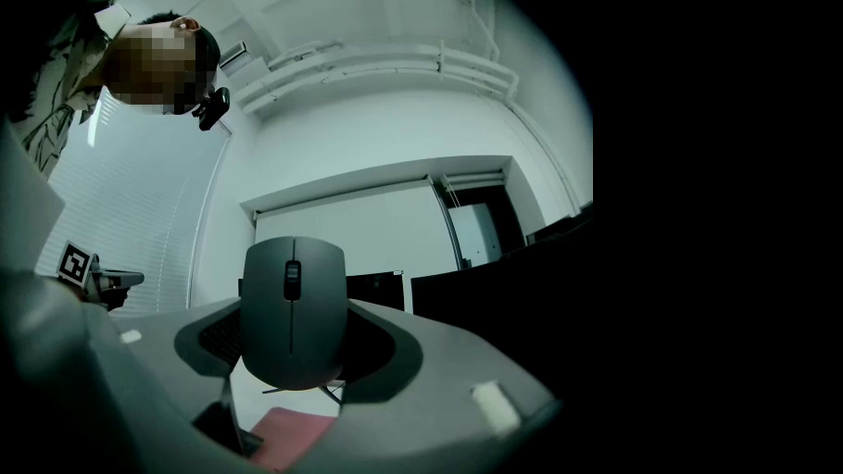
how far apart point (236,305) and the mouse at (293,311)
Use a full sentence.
The straight-line distance between point (236,305) and the mouse at (293,311) is 4.4 cm.
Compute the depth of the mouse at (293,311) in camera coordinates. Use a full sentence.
The mouse at (293,311) is at a depth of 7.7 cm.
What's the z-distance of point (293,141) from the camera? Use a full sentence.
The depth at point (293,141) is 101.2 cm.
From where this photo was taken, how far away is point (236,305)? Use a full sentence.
Along the camera's viewing axis, point (236,305) is 9.1 cm out.
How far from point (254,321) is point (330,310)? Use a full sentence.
The distance of point (330,310) from point (254,321) is about 4.9 cm.
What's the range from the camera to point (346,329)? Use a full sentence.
The distance between the lens and point (346,329) is 8.2 cm.
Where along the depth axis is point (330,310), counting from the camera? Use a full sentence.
Point (330,310) has a depth from the camera of 8.1 cm.
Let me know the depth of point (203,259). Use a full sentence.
The depth at point (203,259) is 67.4 cm.
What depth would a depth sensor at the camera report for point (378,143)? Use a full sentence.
Relative to the camera, point (378,143) sits at a depth of 70.3 cm.
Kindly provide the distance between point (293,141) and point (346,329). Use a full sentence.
Between point (293,141) and point (346,329), the distance is 123.5 cm.
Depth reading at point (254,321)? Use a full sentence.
Seen from the camera, point (254,321) lies at a depth of 7.8 cm.
